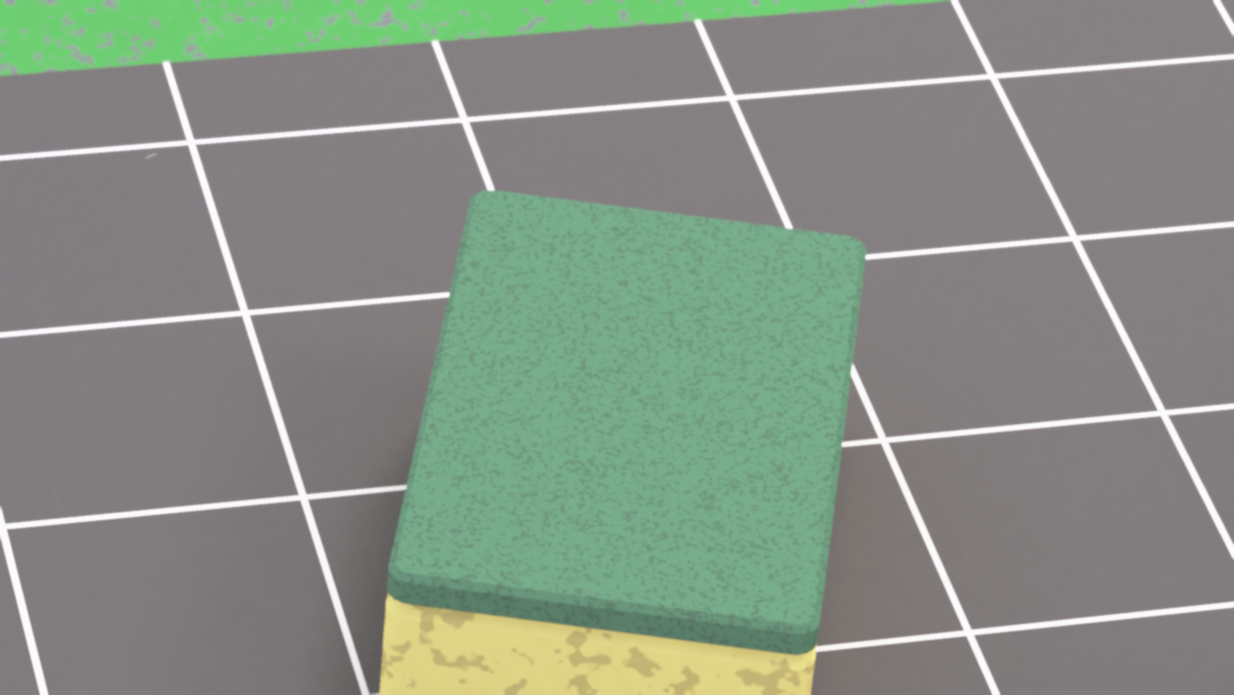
> Is the spot at <605, 502> nearer the camera than the spot at <585, 101> is? (yes/no)
Yes
> How far off is the spot at <290, 171> from whoever took this picture (millimetres)? Number only.
971
> between the spot at <451, 24> and the sponge @ <624, 457> which is further from camera
spot at <451, 24>
> Looking at this photo, what's the depth of the spot at <89, 45> (millimetres)? Number only.
2172
> Camera distance of the spot at <709, 556> (millimetres)? Number only.
838
> depth of the spot at <331, 58>
[millimetres] Number only.
999
> How far are the sponge @ <624, 457> and the spot at <451, 24> from each other (millimetres)? Number only.
1356
